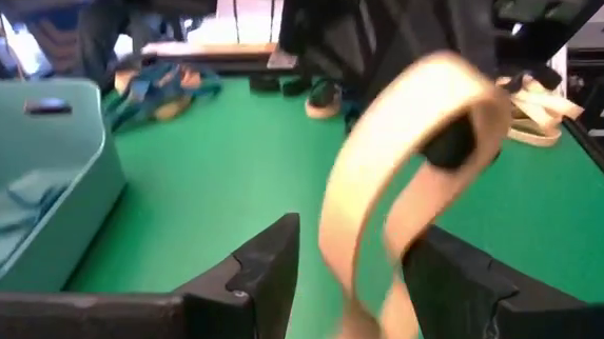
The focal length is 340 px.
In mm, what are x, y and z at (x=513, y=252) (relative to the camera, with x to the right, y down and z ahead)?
(201, 78, 314)

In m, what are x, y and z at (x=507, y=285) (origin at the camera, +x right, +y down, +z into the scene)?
(0.037, 0.021, 0.060)

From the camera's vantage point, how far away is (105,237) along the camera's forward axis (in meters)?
0.36

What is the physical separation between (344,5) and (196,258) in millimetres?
285

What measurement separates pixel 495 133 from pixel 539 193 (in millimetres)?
376

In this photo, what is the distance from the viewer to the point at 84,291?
31.2 cm

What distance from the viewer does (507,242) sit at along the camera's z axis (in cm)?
32.3

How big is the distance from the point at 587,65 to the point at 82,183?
74.9 centimetres

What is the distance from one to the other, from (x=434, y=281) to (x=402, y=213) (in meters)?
0.02

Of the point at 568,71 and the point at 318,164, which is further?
the point at 568,71

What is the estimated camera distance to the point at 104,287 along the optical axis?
314 millimetres

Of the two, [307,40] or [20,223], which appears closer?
[307,40]

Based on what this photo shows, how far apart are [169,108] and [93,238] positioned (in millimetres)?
239

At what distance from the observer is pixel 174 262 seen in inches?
13.00

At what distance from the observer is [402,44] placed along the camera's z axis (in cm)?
8.6

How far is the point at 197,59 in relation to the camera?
66.6 cm

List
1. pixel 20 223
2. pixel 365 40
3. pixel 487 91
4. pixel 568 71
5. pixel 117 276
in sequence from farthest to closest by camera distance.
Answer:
pixel 568 71 → pixel 20 223 → pixel 117 276 → pixel 365 40 → pixel 487 91

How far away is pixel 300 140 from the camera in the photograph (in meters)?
0.47

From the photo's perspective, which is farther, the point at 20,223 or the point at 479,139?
the point at 20,223

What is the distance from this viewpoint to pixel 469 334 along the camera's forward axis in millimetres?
63

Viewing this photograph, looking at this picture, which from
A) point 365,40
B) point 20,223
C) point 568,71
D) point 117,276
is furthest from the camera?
point 568,71

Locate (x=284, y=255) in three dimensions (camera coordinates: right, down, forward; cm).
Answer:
(-0.4, 2.1, 8.3)

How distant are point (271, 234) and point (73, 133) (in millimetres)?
414
